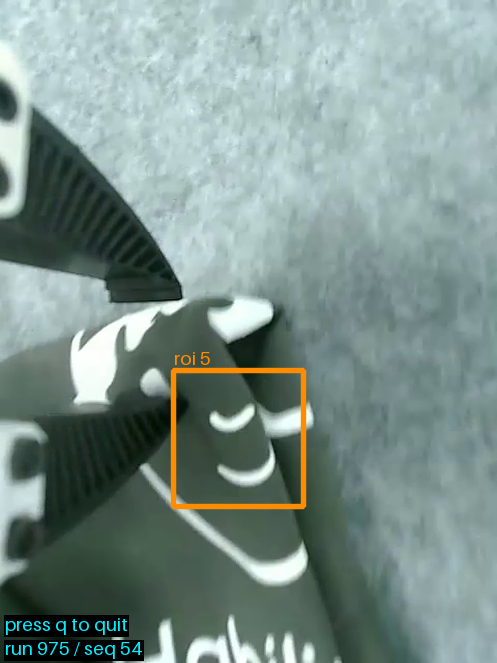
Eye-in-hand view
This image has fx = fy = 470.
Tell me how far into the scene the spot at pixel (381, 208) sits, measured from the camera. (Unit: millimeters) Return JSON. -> {"result_mm": 132}
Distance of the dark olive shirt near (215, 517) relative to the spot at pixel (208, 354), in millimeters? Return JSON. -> {"result_mm": 46}
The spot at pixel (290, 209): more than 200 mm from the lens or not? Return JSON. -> {"result": false}
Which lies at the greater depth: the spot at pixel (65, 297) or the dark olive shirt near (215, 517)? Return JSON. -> {"result": "spot at pixel (65, 297)"}
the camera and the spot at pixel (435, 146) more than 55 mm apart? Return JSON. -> {"result": true}
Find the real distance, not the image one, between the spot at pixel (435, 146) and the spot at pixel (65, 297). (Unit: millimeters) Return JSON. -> {"result_mm": 128}
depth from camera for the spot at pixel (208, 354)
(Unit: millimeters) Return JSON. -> {"result_mm": 123}
